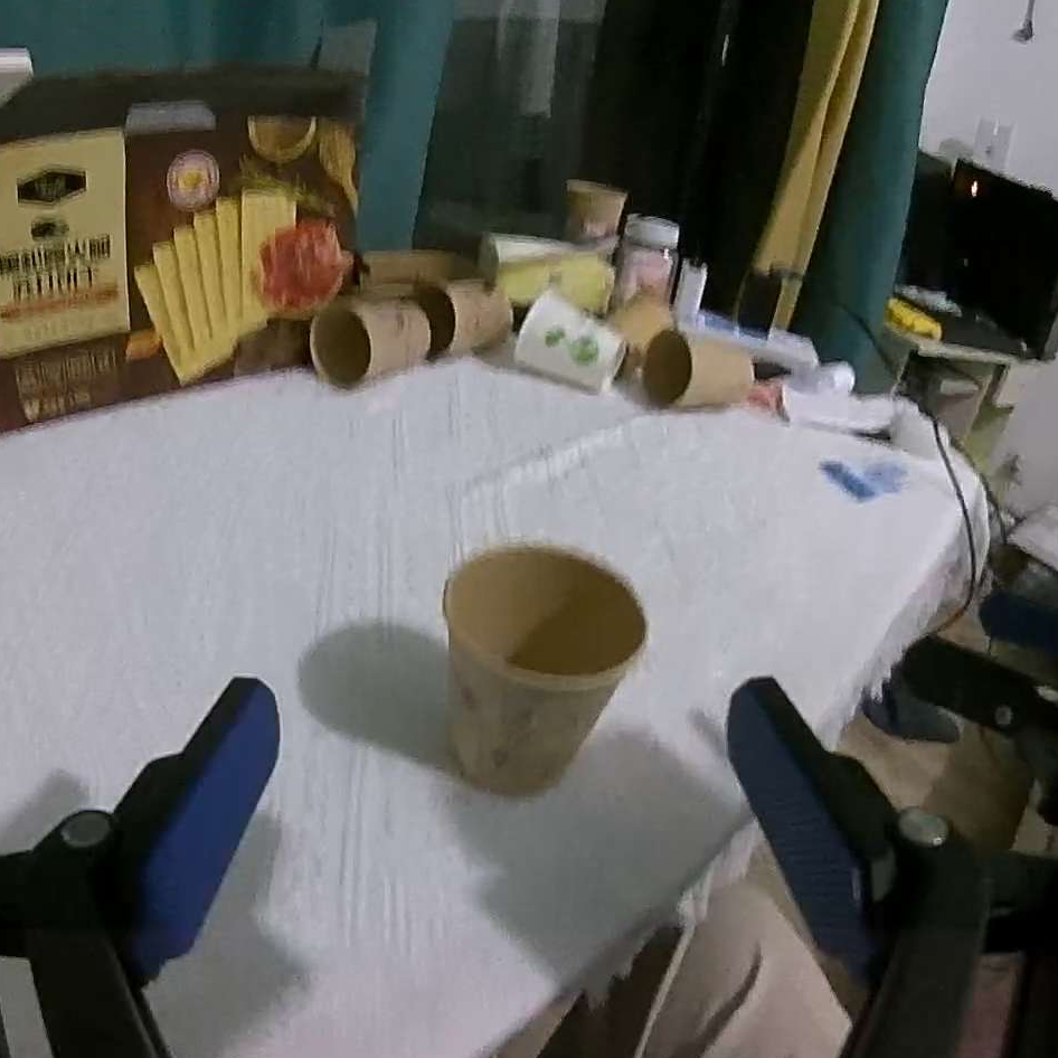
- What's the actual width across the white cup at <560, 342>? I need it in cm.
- 6.2 centimetres
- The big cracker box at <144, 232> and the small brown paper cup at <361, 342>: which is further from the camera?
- The small brown paper cup
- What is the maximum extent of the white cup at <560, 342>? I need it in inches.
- 3.6 inches
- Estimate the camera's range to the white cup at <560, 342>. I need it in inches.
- 22.7 inches
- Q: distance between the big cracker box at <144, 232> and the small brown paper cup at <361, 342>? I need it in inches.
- 8.0 inches
